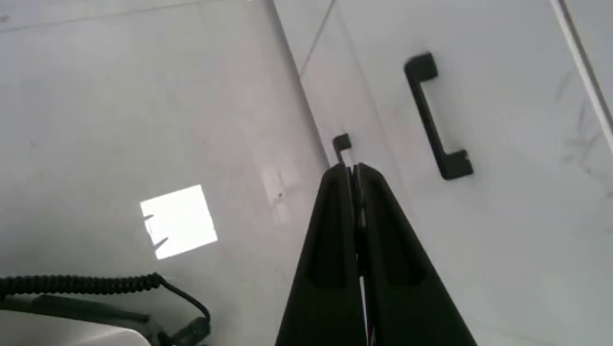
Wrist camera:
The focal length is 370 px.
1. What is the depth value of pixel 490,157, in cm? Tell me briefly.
In camera coordinates, pixel 490,157 has a depth of 26.2 cm.
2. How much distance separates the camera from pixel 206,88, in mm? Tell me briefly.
Pixel 206,88 is at a depth of 632 mm.
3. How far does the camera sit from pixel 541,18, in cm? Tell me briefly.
The depth of pixel 541,18 is 20.0 cm.
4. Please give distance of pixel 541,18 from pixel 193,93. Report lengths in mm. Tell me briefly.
Going straight from pixel 541,18 to pixel 193,93 covers 544 mm.
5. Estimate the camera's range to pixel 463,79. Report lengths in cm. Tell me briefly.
The distance from the camera to pixel 463,79 is 27.0 cm.
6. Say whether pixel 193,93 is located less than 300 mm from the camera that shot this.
no
